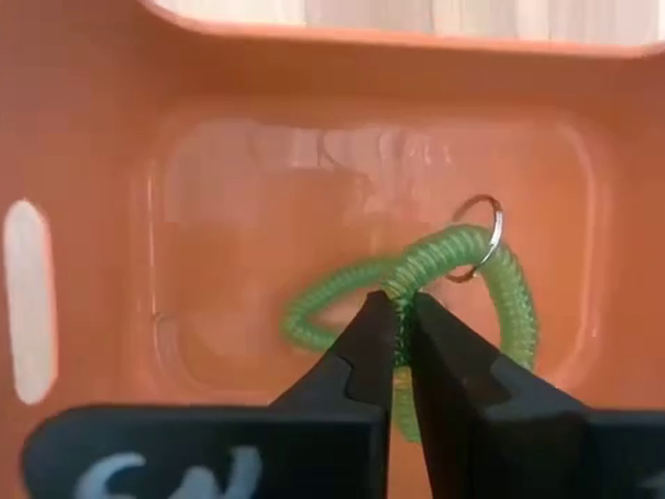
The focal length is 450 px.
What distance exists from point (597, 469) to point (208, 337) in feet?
0.507

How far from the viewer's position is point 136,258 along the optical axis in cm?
16.7

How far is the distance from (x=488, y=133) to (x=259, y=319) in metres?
0.117

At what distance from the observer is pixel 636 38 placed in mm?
191

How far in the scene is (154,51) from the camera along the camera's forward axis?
125mm

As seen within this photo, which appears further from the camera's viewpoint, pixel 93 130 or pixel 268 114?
pixel 268 114

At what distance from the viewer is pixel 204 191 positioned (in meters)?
0.169

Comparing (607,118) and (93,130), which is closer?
(93,130)

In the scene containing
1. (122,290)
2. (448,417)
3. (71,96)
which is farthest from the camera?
(122,290)

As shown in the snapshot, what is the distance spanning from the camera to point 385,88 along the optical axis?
0.156m

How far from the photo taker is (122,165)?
0.509ft

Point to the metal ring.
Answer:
(498,229)

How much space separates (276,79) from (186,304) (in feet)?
0.287

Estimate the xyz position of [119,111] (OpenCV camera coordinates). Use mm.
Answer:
(-65, -42, 141)

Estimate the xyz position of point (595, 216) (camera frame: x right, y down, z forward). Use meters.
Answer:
(0.112, -0.014, 0.185)

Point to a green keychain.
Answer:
[467,277]

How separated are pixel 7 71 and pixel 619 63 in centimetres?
16.3

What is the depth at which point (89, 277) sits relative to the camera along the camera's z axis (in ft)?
0.451

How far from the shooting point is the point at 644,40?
19.2 cm
